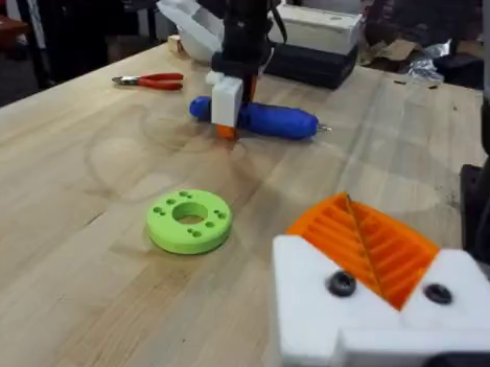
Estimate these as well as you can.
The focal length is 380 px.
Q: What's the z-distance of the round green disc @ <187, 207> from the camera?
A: ~416mm.
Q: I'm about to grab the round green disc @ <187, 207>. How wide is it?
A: ~84mm.
